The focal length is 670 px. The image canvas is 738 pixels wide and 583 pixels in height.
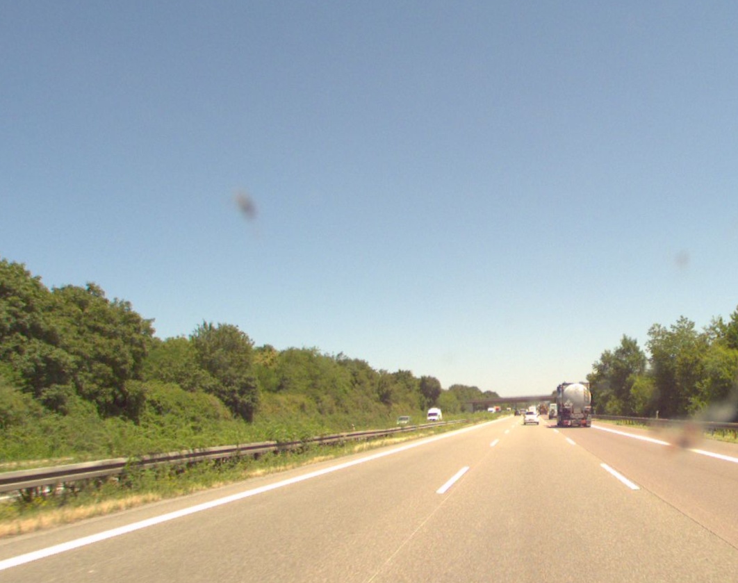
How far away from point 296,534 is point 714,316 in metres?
51.1

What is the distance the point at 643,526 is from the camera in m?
7.63

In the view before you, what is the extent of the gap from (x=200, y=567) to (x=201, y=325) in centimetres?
7197

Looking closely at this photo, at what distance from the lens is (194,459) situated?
17026mm

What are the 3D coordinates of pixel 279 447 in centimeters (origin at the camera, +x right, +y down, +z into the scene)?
(-272, 503, 2238)

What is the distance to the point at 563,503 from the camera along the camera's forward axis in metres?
10.0

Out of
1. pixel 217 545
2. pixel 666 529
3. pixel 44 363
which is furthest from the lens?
pixel 44 363

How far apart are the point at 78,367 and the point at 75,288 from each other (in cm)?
914

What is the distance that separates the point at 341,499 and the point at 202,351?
66413 millimetres

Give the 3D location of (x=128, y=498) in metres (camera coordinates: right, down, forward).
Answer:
(-4.35, 3.89, 13.45)

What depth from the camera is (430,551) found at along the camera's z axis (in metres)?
7.01

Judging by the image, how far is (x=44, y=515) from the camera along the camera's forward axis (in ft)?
37.9

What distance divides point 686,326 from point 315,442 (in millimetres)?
43629

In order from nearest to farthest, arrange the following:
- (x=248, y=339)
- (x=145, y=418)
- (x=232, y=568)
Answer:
(x=232, y=568)
(x=145, y=418)
(x=248, y=339)

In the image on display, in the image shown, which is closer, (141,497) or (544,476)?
(141,497)

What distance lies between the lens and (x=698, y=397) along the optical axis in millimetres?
47209

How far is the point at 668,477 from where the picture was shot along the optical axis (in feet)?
42.3

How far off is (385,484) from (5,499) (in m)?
6.53

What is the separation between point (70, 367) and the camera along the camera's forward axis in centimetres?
5214

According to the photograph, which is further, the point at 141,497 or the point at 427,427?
the point at 427,427

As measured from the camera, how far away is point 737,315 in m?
56.2

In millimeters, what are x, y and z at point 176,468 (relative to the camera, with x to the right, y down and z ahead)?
(-4301, 4135, 16583)

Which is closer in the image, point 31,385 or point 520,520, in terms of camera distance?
point 520,520
